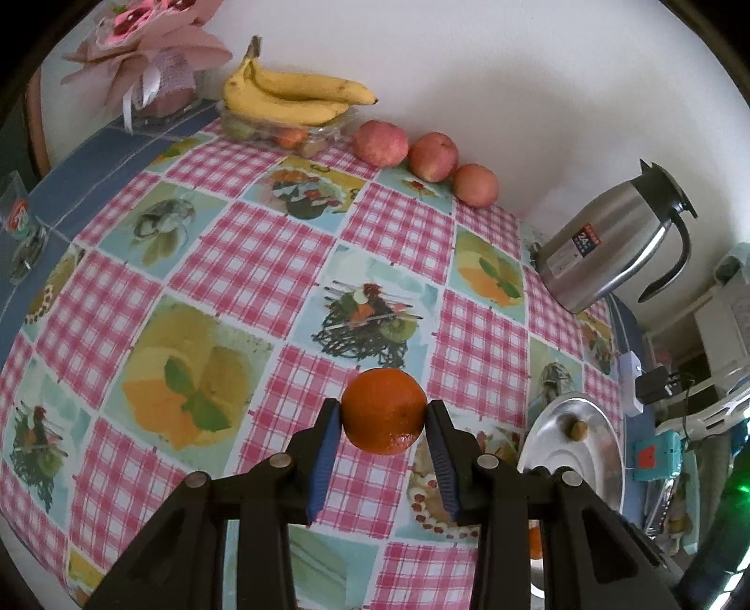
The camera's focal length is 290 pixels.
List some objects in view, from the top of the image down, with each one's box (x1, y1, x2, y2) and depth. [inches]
yellow banana: [223, 56, 349, 126]; 10.0 in
clear plastic fruit container: [217, 101, 358, 159]; 12.2 in
red apple: [352, 120, 409, 168]; 13.0 in
red apple: [408, 132, 458, 183]; 14.0 in
red apple: [452, 163, 499, 208]; 14.5 in
round metal tray: [518, 393, 624, 598]; 10.7 in
small brown fruit: [568, 420, 589, 442]; 10.5 in

